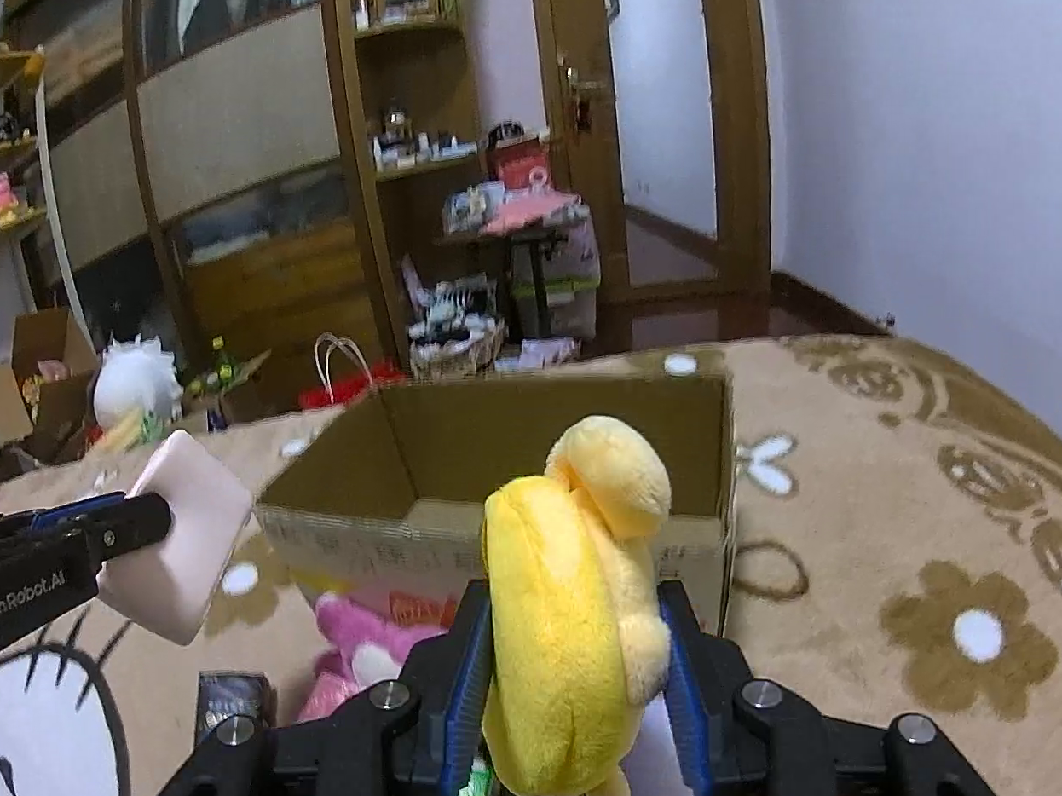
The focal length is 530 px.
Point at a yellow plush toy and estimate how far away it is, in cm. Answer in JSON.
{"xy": [579, 635], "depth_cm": 9.1}
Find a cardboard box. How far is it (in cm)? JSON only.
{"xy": [432, 439], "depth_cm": 37.0}
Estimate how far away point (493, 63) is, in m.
1.496
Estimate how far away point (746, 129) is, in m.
1.769
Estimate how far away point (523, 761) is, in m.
0.093
